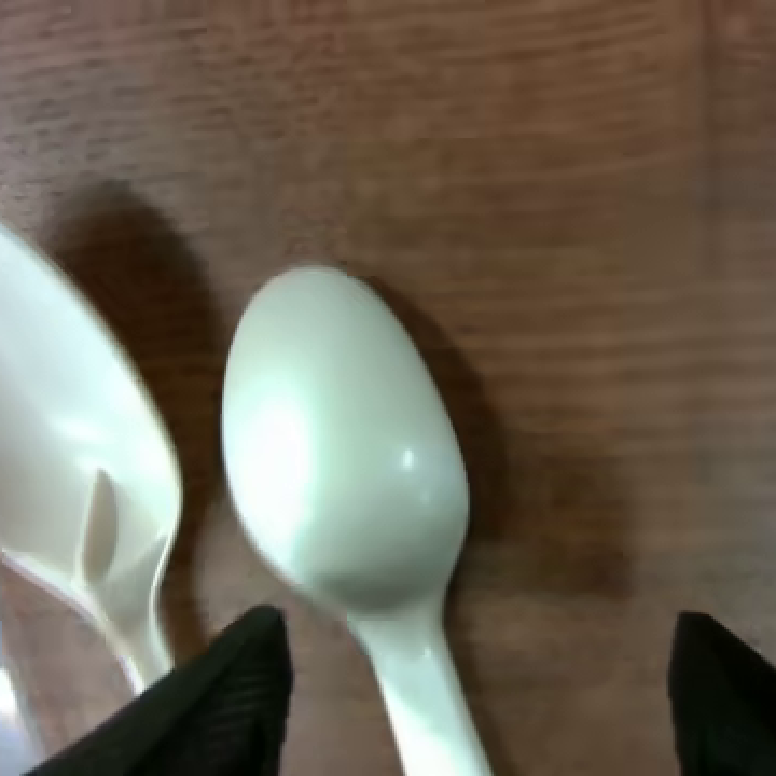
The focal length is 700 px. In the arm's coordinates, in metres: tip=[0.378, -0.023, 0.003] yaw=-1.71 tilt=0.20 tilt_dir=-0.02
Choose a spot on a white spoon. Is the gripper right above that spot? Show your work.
White spoon: at (18, 406)
Spot straight below the gripper: (480, 585)
Error right in the picture: about -0.065 m
Error up in the picture: about 0.029 m
Picture right, in the arm's axes = (cos(yaw), sin(yaw)) = (cos(-1.71), sin(-1.71)) = (-0.139, -0.990)
Picture up, in the arm's axes = (-sin(yaw), cos(yaw)) = (0.990, -0.139)
Move = error right * picture right + error up * picture up = -0.065 * (-0.139, -0.990) + 0.029 * (0.990, -0.139) = (0.038, 0.060) m
Target = tip + move = (0.378, -0.023) + (0.038, 0.060) = (0.416, 0.037) m
Distance to move = sqrt(0.038^2 + 0.060^2) = 0.071 m
Lined up (within 0.02 m)? 0.071 >= 0.02, so no
